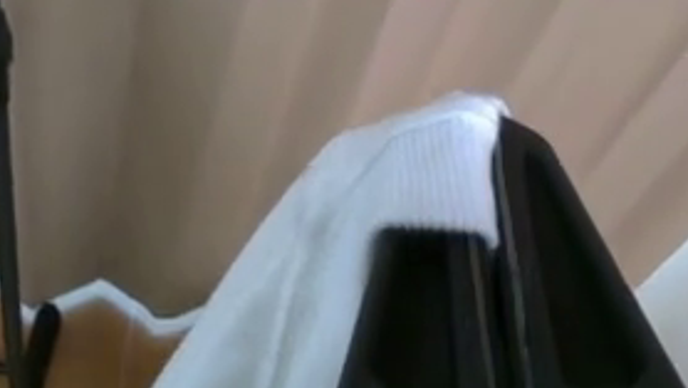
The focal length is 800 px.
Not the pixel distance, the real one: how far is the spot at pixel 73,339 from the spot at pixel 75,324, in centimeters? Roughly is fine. Measured point to point, the spot at pixel 73,339 and the spot at pixel 75,324 are 3 centimeters apart.
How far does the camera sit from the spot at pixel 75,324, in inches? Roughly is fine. The distance from the camera to the spot at pixel 75,324 is 55 inches.
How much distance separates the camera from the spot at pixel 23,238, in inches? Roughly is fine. Along the camera's viewing axis, the spot at pixel 23,238 is 48 inches out.
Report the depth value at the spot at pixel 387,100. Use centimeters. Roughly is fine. The camera sees the spot at pixel 387,100 at a depth of 97 centimeters.
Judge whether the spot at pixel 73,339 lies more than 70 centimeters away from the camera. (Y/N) Y
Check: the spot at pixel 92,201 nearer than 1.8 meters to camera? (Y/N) Y
